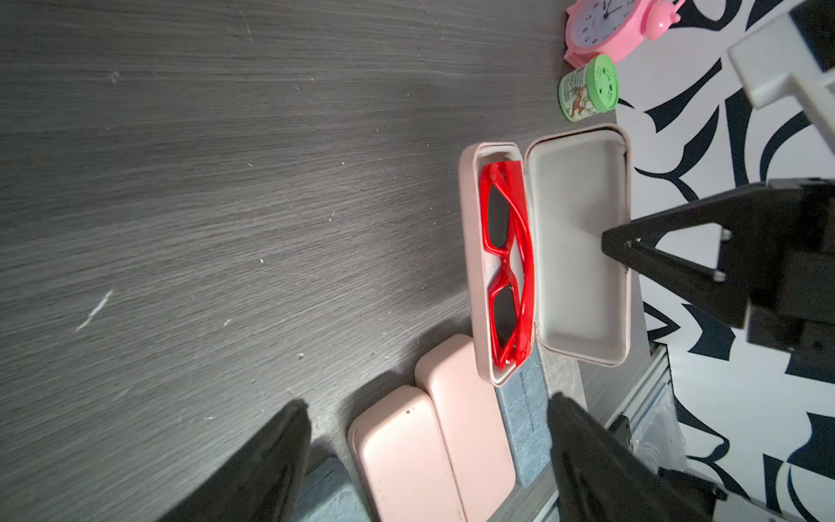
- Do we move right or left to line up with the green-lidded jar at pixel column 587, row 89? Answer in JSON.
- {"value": "right"}
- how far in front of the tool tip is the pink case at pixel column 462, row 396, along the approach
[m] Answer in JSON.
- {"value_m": 0.118}
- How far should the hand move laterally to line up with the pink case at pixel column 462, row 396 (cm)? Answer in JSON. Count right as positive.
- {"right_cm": 3.4}
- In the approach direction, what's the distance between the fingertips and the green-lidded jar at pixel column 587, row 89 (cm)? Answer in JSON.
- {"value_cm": 37.6}
